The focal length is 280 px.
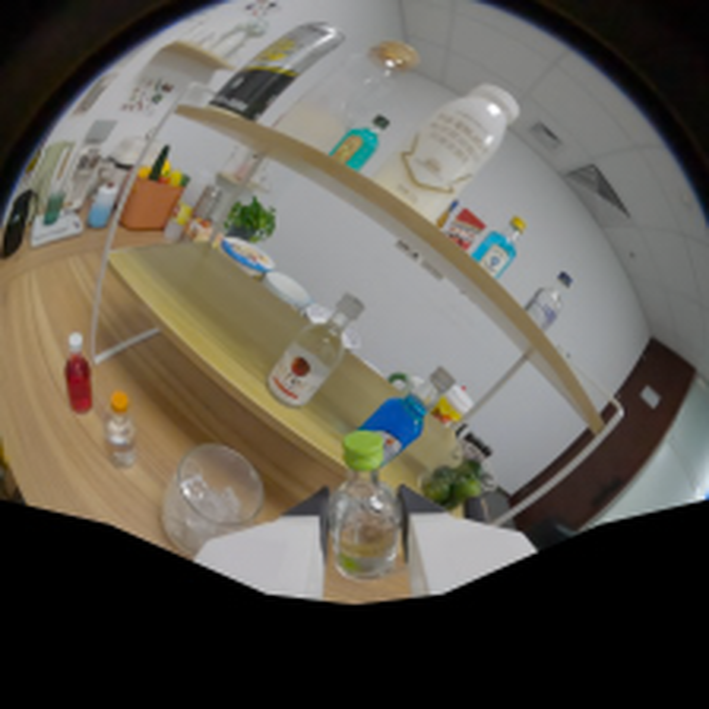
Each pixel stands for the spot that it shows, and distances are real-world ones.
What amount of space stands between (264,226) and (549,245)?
1.99 meters

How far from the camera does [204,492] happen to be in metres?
0.20

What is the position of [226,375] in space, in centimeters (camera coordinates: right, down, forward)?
(-9.9, 1.4, 19.7)

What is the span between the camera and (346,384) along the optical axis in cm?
30.8

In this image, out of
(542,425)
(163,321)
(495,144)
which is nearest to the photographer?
(495,144)

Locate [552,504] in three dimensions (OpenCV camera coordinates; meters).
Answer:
(1.939, 1.458, 1.867)

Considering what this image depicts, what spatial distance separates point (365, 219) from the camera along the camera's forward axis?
1778 mm

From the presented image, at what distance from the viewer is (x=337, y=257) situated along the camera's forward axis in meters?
1.90

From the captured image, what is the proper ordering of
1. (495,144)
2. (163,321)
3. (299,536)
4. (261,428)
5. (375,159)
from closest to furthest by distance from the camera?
(299,536) → (495,144) → (163,321) → (261,428) → (375,159)

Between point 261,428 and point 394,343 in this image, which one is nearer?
point 261,428

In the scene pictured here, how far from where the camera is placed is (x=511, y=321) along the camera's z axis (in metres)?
0.15

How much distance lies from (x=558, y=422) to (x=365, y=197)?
2.84 meters

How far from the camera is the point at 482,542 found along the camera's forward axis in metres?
0.06

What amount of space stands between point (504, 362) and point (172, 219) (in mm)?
2241

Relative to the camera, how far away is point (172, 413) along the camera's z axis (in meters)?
0.29

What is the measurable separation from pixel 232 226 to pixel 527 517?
342.0 centimetres

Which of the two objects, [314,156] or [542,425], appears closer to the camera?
[314,156]

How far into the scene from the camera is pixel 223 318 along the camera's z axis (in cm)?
24.9

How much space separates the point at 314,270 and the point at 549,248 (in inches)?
71.95

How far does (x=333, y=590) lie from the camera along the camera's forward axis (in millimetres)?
237

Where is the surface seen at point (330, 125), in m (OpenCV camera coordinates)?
(-0.017, -0.163, 0.142)

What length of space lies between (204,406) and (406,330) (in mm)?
1795

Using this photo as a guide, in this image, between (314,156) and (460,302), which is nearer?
(314,156)
